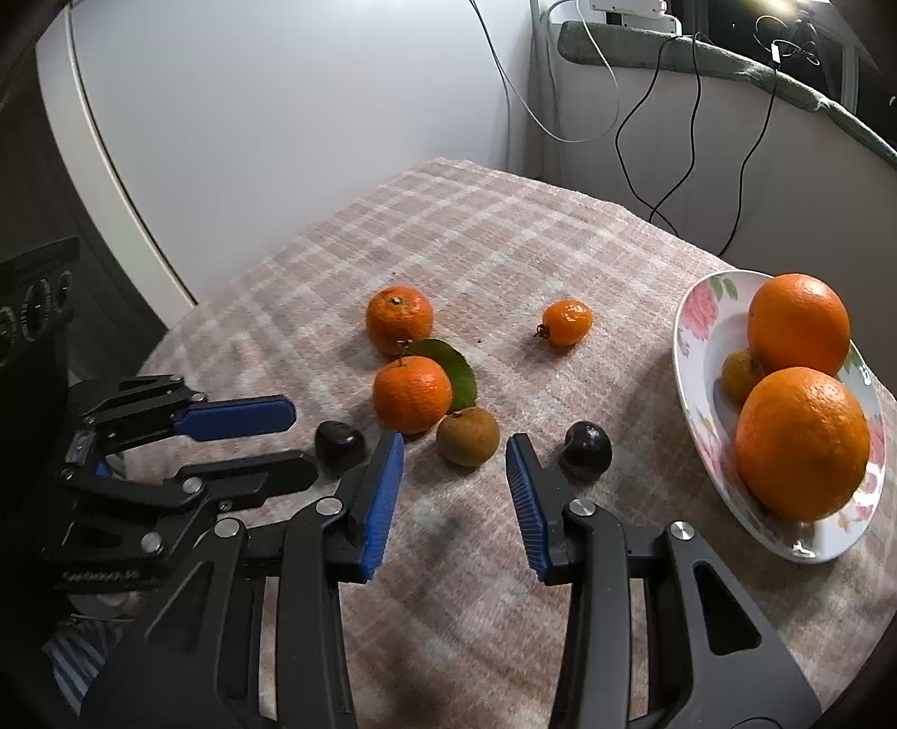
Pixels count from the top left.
Q: If the robot clears objects from right to left in the image, which does it pick first, the green leaf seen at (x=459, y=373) or the small brown fruit seen at (x=743, y=373)?
A: the small brown fruit
Q: Which way would you flick the green leaf, left or right from the camera's view, to widen its gap to the small brown fruit seen at (x=743, y=373)?
A: left
Q: Is the part of the flowered white plate seen at (x=711, y=317) lost if only the left half of the frame is kept?
A: yes
